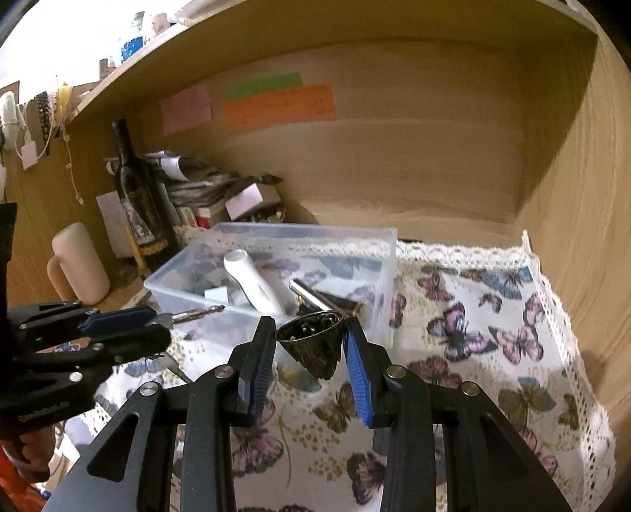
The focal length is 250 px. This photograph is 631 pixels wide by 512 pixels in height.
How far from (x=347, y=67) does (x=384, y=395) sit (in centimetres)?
41.1

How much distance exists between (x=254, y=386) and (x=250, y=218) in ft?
1.23

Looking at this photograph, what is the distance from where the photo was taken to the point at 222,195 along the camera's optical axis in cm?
40.9

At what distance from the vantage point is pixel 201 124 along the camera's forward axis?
421 millimetres

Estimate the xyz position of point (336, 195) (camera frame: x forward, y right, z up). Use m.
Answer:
(0.431, 0.037, 0.106)

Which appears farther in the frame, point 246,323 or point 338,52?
point 338,52

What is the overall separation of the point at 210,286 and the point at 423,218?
363mm

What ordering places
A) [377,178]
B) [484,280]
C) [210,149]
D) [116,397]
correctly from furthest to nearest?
[210,149]
[377,178]
[484,280]
[116,397]

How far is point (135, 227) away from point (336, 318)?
0.39 metres

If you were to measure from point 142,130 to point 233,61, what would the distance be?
320mm

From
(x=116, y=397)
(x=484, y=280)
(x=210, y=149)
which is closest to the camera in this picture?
(x=116, y=397)

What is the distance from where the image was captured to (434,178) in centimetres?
36.1

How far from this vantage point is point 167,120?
16.93 inches

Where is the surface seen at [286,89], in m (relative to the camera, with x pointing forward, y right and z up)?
(0.350, -0.046, 0.277)

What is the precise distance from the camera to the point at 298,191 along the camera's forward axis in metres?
0.45

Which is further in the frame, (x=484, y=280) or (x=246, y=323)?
(x=484, y=280)

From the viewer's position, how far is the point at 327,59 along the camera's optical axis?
0.30m

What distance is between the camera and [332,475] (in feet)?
0.43

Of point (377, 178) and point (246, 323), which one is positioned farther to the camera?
point (377, 178)

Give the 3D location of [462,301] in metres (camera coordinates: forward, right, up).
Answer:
(0.266, 0.181, -0.054)

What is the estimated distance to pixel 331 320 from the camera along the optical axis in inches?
4.63

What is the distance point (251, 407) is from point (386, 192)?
15.56 inches

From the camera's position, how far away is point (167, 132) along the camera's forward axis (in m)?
0.45
